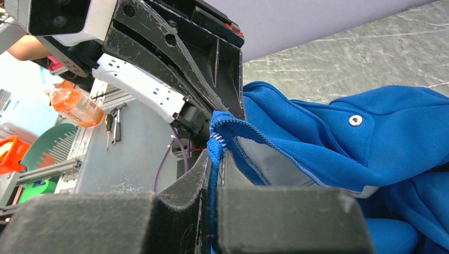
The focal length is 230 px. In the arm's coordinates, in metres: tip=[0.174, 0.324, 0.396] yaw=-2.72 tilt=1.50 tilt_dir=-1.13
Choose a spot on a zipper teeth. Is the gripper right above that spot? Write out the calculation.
Zipper teeth: pixel (217, 124)
Going straight down, the gripper lands at: (219, 154)
Gap right in the picture ~ 0.004 m
Gap up in the picture ~ 0.012 m
Picture right, in the arm's axes = (cos(yaw), sin(yaw)) = (cos(-2.72), sin(-2.72)) = (-0.912, -0.409)
Picture up, in the arm's axes = (-sin(yaw), cos(yaw)) = (0.409, -0.912)
Move = gap right * picture right + gap up * picture up = 0.004 * (-0.912, -0.409) + 0.012 * (0.409, -0.912) = (0.001, -0.013) m
Goal = tip + move = (0.174, 0.324) + (0.001, -0.013) = (0.175, 0.311) m
Distance to move = sqrt(0.001**2 + (-0.013)**2) = 0.013 m
Lined up (within 0.02 m)? 0.013 < 0.02, so yes
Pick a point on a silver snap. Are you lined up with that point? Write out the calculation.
Silver snap: pixel (356, 120)
Going straight down, the gripper lands at: (219, 154)
Gap right in the picture ~ 0.117 m
Gap up in the picture ~ 0.086 m
Picture right, in the arm's axes = (cos(yaw), sin(yaw)) = (cos(-2.72), sin(-2.72)) = (-0.912, -0.409)
Picture up, in the arm's axes = (-sin(yaw), cos(yaw)) = (0.409, -0.912)
Move = gap right * picture right + gap up * picture up = 0.117 * (-0.912, -0.409) + 0.086 * (0.409, -0.912) = (-0.072, -0.126) m
Goal = tip + move = (0.174, 0.324) + (-0.072, -0.126) = (0.102, 0.198) m
Distance to move = sqrt((-0.072)**2 + (-0.126)**2) = 0.145 m
Lined up (within 0.02 m)? 0.145 >= 0.02, so no
